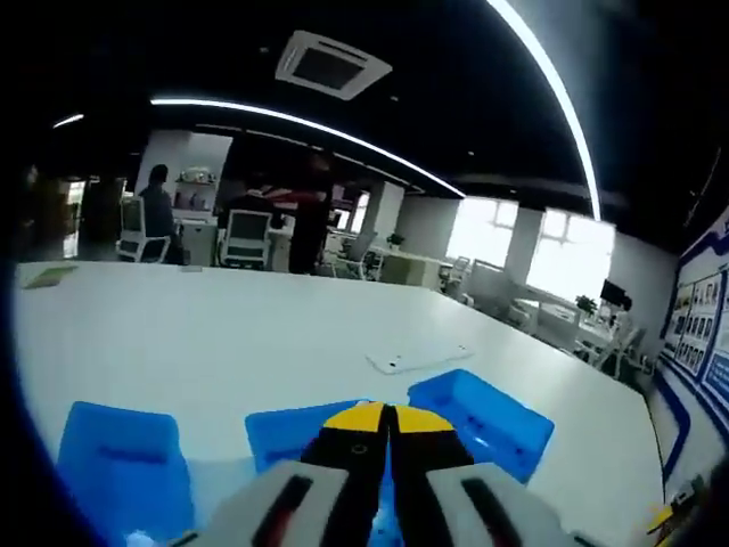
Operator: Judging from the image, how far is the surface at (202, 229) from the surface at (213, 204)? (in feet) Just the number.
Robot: 2.9
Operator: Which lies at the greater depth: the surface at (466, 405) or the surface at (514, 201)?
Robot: surface at (514, 201)
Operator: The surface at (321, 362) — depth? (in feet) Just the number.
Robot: 1.2
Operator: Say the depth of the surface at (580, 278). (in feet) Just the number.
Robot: 10.3
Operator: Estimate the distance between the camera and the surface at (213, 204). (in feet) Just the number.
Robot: 8.5
